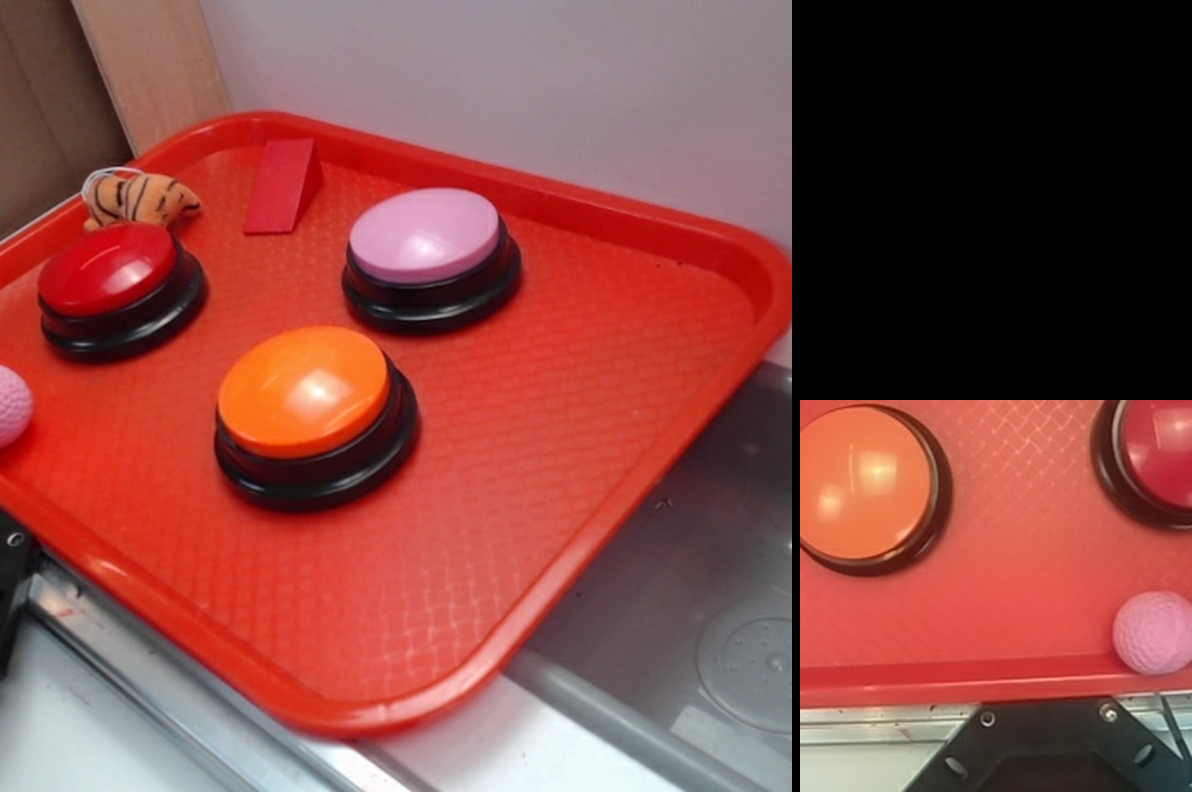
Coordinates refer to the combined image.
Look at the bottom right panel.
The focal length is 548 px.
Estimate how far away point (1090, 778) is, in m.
0.240
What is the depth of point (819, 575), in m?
0.285
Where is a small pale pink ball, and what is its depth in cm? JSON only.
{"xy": [1158, 632], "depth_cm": 25.2}
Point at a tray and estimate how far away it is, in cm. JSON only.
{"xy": [999, 647], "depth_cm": 28.6}
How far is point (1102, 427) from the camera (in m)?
0.275
